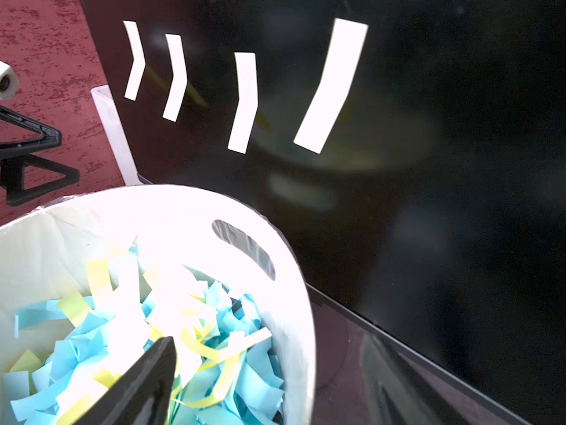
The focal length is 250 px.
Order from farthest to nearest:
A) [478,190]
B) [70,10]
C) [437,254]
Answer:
1. [70,10]
2. [437,254]
3. [478,190]

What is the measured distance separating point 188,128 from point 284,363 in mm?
252

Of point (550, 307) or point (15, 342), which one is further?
point (15, 342)

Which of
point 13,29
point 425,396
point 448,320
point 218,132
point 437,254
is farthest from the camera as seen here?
point 13,29

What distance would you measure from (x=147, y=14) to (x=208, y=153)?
137 mm

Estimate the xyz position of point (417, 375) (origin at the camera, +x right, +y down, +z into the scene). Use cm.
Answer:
(4.4, 5.0, 8.5)

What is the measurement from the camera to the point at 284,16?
0.169 meters

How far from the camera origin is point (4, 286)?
7.51 inches

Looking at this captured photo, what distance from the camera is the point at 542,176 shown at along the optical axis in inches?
5.51

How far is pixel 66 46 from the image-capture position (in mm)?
511

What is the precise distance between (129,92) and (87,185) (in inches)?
18.60

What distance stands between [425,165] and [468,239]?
0.183ft

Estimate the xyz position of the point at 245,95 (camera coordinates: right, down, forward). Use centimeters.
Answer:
(-3.5, -9.7, 21.8)

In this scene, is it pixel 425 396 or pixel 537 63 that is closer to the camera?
pixel 425 396

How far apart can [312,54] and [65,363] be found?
1.007 ft

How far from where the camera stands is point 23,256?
199 mm

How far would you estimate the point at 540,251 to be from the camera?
15.7 centimetres

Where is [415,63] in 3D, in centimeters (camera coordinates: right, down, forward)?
(7.4, -7.8, 14.4)

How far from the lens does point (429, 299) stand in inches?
8.54

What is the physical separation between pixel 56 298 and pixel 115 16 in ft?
0.947

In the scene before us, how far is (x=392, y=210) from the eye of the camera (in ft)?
0.640

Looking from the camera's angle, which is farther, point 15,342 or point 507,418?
point 507,418

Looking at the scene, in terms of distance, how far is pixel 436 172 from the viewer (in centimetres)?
16.6
